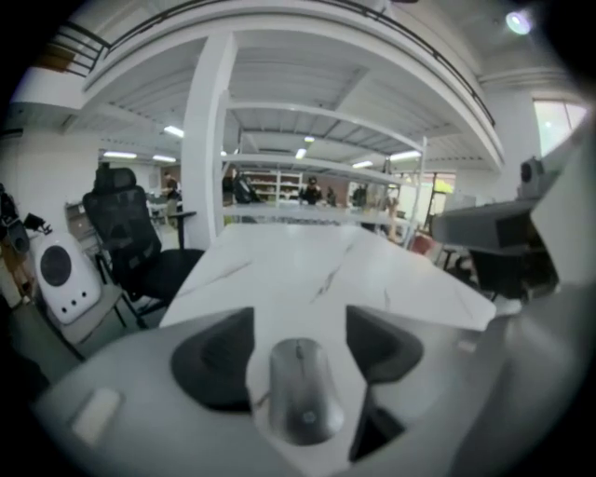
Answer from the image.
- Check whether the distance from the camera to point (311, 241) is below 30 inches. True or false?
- true
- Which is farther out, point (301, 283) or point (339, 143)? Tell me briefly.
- Of the pair point (301, 283) and point (339, 143), the one farther out is point (339, 143).
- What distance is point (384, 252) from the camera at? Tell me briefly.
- The estimated depth of point (384, 252) from the camera is 17.1 inches.
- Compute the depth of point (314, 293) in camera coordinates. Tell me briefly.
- Looking through the camera, point (314, 293) is about 9.3 inches away.
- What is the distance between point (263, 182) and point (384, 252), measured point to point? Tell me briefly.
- The distance from point (263, 182) to point (384, 252) is 209.5 inches.
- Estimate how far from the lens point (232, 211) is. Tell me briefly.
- In this image, the depth of point (232, 211) is roughly 41.3 inches.
